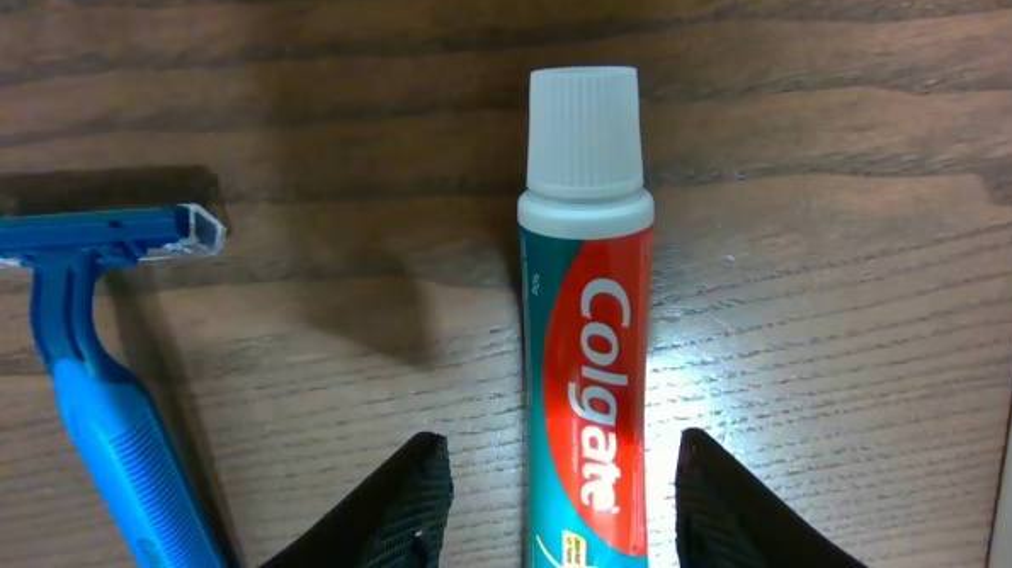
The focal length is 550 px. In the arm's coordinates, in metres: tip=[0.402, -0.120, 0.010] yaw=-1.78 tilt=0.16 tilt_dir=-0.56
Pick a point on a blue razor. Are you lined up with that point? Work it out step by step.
Blue razor: pixel (102, 380)
Where the gripper would land: (544, 454)
Error right in the image ≈ -0.074 m
Error up in the image ≈ 0.014 m
Image right, in the arm's axes = (cos(yaw), sin(yaw)) = (cos(-1.78), sin(-1.78)) = (-0.208, -0.978)
Image up, in the arm's axes = (-sin(yaw), cos(yaw)) = (0.978, -0.208)
Move = error right × image right + error up × image up = -0.074 × (-0.208, -0.978) + 0.014 × (0.978, -0.208) = (0.029, 0.069) m
Target = tip + move = (0.402, -0.120) + (0.029, 0.069) = (0.431, -0.051) m
Length of the move = √(0.029² + 0.069²) = 0.075 m
Lined up (within 0.02 m)? 0.075 ≥ 0.02, so no
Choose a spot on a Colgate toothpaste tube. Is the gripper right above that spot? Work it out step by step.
Colgate toothpaste tube: pixel (585, 347)
Where the gripper would land: (544, 454)
Error right in the image ≈ 0.007 m
Error up in the image ≈ 0.022 m
Image right, in the arm's axes = (cos(yaw), sin(yaw)) = (cos(-1.78), sin(-1.78)) = (-0.208, -0.978)
Image up, in the arm's axes = (-sin(yaw), cos(yaw)) = (0.978, -0.208)
Move = error right × image right + error up × image up = 0.007 × (-0.208, -0.978) + 0.022 × (0.978, -0.208) = (0.020, -0.011) m
Target = tip + move = (0.402, -0.120) + (0.020, -0.011) = (0.422, -0.131) m
Length of the move = √(0.020² + (-0.011)²) = 0.023 m
Lined up (within 0.02 m)? 0.023 ≥ 0.02, so no
